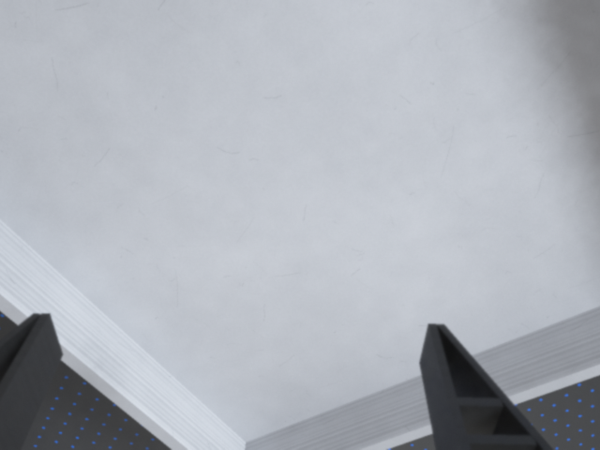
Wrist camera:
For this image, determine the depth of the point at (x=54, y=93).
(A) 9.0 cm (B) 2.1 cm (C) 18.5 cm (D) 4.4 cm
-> (C)
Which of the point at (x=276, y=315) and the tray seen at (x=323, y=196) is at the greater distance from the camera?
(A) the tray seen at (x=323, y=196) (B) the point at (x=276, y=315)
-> (B)
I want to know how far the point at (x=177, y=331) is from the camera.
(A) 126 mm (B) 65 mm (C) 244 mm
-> (C)
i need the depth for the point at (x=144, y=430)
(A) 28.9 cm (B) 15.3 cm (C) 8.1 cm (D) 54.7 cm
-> (A)
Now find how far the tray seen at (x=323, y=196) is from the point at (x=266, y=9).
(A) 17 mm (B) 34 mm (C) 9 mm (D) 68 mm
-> (D)
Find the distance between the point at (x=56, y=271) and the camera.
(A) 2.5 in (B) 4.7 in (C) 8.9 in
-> (C)
